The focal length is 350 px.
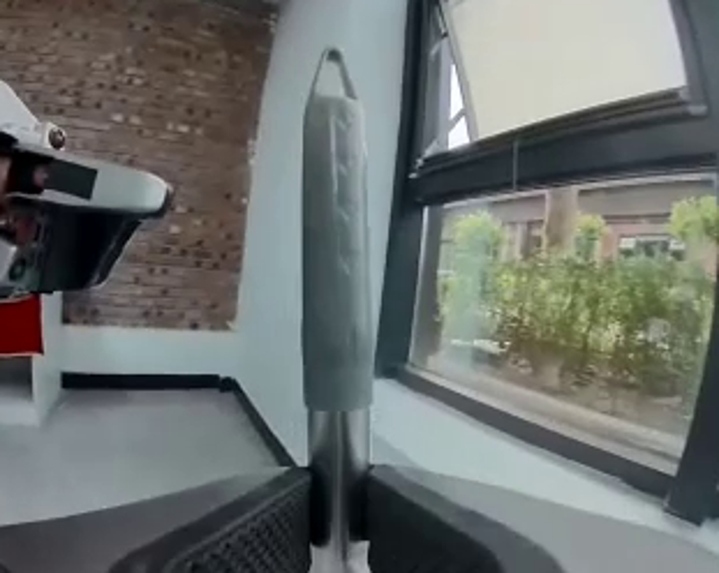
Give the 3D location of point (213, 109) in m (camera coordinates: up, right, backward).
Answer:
(1.084, -0.880, -1.905)

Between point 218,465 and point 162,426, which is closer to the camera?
point 218,465

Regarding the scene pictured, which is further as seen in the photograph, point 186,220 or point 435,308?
point 186,220

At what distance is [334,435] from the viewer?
0.098m

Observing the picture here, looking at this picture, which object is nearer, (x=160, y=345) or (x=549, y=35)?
(x=549, y=35)

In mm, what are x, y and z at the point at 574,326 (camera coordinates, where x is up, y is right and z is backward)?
(-96, 514, -768)

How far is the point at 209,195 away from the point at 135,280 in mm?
658

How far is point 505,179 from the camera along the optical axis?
0.862 metres

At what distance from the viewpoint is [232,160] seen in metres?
1.993

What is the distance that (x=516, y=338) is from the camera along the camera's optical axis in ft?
2.965

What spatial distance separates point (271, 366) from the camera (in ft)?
4.492

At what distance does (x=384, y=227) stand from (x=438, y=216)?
19.4 cm

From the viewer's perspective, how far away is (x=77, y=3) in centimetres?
137.5

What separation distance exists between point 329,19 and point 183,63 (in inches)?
44.96

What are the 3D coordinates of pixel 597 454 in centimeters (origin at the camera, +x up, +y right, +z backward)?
(-33.3, 47.7, -59.2)

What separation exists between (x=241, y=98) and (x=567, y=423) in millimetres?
2312

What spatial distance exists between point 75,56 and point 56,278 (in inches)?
90.34

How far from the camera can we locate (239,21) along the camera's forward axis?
192.4 cm

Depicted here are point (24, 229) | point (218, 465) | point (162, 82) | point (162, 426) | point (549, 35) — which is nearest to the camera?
point (24, 229)

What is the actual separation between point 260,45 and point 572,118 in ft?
7.006

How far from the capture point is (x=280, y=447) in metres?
1.202

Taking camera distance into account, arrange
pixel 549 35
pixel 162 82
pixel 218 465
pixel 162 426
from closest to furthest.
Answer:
pixel 549 35 < pixel 218 465 < pixel 162 426 < pixel 162 82

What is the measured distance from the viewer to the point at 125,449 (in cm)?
111.1
